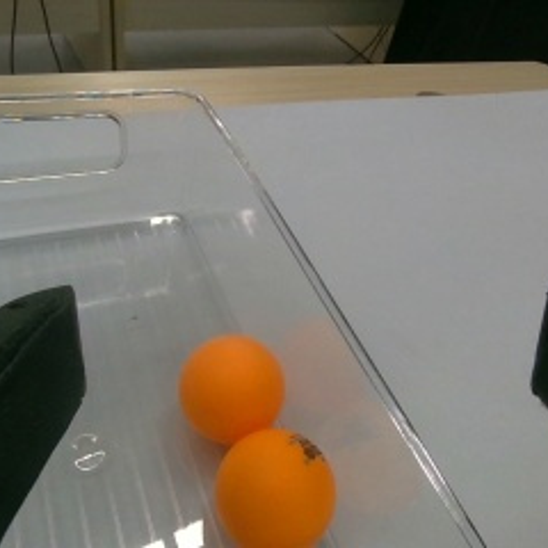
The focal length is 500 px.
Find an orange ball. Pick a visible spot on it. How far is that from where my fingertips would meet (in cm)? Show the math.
Where the fingertips would meet: pixel (300, 306), depth ~ 11.4 cm
Orange ball: pixel (231, 377), depth ~ 17.7 cm
Forward = object depth - fingertip depth = 17.7 - 11.4 = 6.3 cm
Right of the fingertips ~ -1.9 cm
Down from the fingertips ~ 3.0 cm
Straight-line distance = sqrt(forward**2 + right**2 + down**2) = sqrt(6.3**2 + (-1.9)**2 + 3.0**2) = 7.2 cm
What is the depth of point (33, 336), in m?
0.075
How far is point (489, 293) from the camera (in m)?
0.291
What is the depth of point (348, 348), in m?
0.150
